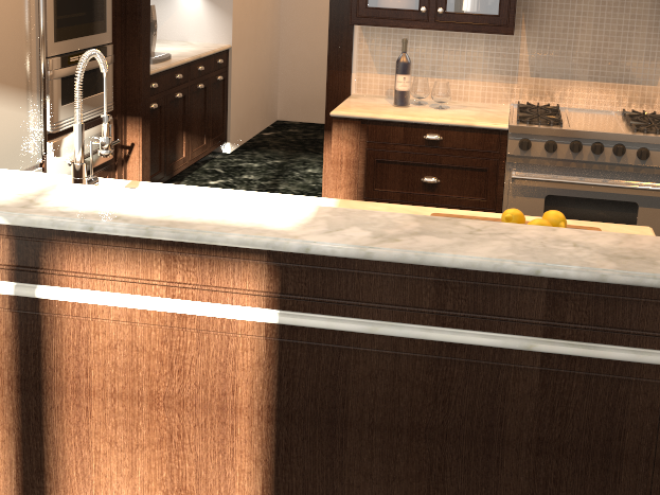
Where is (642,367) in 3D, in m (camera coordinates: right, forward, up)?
(0.72, 2.18, -0.28)

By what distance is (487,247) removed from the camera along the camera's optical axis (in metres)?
2.24

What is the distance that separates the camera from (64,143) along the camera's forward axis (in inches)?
197

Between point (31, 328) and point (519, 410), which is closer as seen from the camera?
point (519, 410)

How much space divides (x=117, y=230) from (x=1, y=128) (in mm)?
2404

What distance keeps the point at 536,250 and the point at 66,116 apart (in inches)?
134

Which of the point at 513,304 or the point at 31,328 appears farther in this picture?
the point at 31,328

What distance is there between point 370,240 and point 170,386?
64 cm

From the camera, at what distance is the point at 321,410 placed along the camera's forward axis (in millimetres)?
2389

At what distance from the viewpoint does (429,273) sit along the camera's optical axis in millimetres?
2214

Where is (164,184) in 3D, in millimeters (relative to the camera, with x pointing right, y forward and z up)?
(-587, 3372, 225)

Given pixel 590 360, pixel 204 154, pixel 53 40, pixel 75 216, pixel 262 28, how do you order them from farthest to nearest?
1. pixel 262 28
2. pixel 204 154
3. pixel 53 40
4. pixel 75 216
5. pixel 590 360

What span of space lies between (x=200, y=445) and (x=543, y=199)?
2.83 metres

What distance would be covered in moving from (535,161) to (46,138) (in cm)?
248

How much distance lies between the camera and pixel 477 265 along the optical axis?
2.16m

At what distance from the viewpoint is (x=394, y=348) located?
2289 millimetres

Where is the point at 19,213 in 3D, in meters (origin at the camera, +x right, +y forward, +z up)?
(-0.77, 2.37, 0.09)

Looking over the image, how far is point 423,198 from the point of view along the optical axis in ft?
16.3

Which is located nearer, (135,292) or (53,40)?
(135,292)

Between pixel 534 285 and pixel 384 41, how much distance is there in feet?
11.2

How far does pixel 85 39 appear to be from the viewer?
201 inches

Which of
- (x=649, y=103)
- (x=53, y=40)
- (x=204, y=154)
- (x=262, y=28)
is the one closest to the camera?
(x=53, y=40)

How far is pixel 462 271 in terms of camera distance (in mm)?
2195
